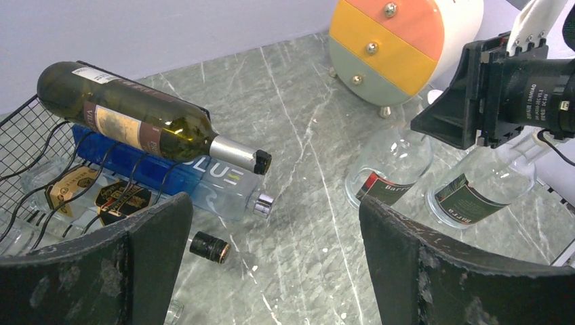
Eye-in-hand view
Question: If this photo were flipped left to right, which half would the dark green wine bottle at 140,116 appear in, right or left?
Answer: right

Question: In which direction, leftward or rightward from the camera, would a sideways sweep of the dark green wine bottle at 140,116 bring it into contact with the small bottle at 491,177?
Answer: rightward

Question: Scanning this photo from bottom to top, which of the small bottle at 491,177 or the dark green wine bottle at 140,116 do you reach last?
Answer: the dark green wine bottle

